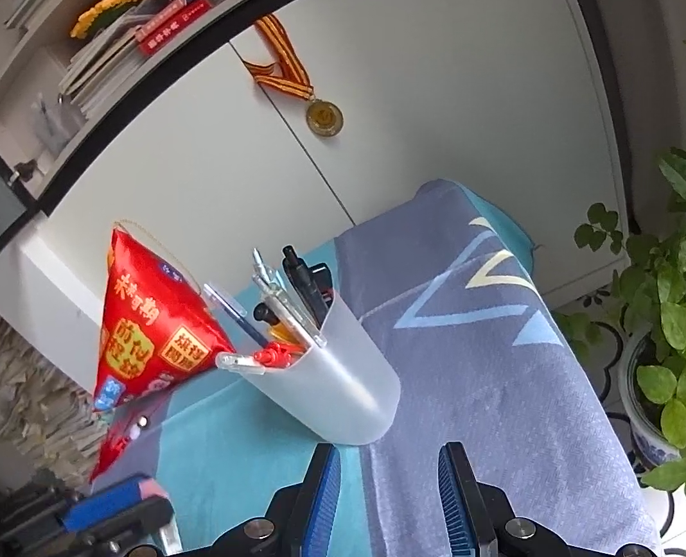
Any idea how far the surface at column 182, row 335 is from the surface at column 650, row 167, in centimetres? 84.7
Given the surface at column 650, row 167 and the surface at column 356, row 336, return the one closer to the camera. surface at column 356, row 336
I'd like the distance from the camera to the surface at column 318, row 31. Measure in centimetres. 51.7
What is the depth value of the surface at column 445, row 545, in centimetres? 16.9
